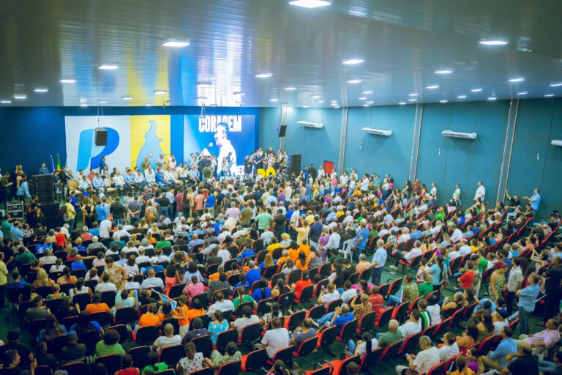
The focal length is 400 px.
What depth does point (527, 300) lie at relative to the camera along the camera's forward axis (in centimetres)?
732

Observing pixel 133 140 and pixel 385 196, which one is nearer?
pixel 385 196

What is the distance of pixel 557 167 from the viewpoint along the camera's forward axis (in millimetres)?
13758

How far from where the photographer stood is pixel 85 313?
19.4 ft

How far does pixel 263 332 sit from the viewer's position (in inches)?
265

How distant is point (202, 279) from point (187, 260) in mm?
727

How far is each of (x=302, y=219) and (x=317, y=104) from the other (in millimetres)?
10626

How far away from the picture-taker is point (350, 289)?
7.41 meters

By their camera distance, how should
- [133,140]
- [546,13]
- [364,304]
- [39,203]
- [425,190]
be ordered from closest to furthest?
[546,13]
[364,304]
[39,203]
[425,190]
[133,140]

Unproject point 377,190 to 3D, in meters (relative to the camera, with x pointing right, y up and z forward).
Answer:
(4.27, -0.15, 17.84)

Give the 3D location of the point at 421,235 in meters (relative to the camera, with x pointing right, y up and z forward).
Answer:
(3.90, -1.33, 11.17)

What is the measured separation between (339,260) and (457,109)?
37.9 feet

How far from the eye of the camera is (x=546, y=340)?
19.8 ft

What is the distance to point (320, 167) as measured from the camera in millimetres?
23000

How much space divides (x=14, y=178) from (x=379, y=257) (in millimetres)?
17139

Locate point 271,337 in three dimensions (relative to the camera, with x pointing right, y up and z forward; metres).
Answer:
(-0.13, -2.18, 5.85)

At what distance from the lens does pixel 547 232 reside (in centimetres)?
1223

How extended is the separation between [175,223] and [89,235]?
2.55 m

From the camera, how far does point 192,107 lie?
79.7ft

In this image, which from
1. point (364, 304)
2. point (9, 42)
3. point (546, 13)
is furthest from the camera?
point (364, 304)

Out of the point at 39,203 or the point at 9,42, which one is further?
the point at 39,203

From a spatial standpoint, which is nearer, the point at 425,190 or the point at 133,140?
the point at 425,190

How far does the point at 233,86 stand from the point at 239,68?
330 centimetres
